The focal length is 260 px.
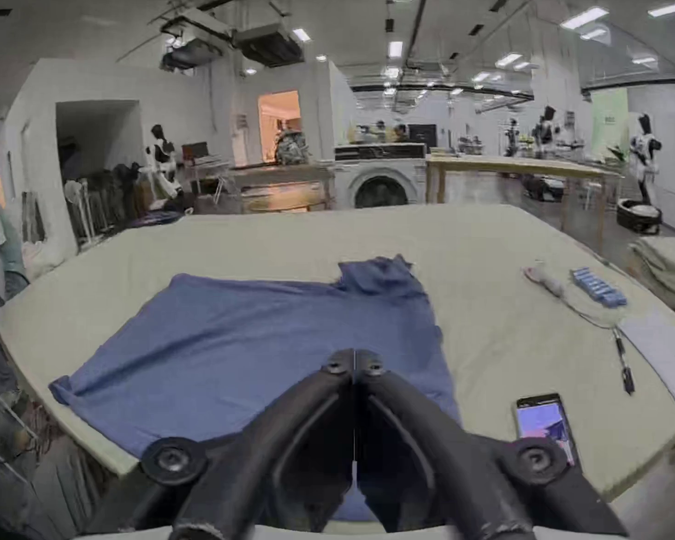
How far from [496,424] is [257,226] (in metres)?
1.05

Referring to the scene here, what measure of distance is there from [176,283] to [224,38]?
6475mm

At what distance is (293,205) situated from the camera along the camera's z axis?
6.404 feet

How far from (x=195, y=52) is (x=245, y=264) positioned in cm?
636.7

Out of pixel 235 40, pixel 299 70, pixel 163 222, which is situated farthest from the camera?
pixel 299 70

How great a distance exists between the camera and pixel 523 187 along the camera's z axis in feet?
11.53

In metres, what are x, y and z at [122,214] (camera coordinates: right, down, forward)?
(-4.368, -0.960, 4.085)

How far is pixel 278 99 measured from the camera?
5876 mm

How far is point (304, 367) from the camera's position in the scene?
0.38 meters

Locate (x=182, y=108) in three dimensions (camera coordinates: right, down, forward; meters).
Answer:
(-3.722, -3.628, 4.654)

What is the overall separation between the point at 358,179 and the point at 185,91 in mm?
5992

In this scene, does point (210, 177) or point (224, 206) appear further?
point (210, 177)

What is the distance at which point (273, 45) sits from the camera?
13.559 ft

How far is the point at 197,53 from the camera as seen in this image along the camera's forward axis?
393.9 centimetres

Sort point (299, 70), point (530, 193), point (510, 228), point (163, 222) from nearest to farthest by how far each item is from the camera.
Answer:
point (510, 228) < point (163, 222) < point (530, 193) < point (299, 70)

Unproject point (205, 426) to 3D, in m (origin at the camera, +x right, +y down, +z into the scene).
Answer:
(-0.176, 0.213, 0.286)

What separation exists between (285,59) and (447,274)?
269.80 inches

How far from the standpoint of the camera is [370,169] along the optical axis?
5.147 ft

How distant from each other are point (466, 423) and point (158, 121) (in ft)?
21.05

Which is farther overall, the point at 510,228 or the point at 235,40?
the point at 235,40

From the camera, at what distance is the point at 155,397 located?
1.035ft

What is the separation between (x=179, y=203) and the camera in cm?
355.7

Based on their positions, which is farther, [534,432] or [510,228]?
[510,228]
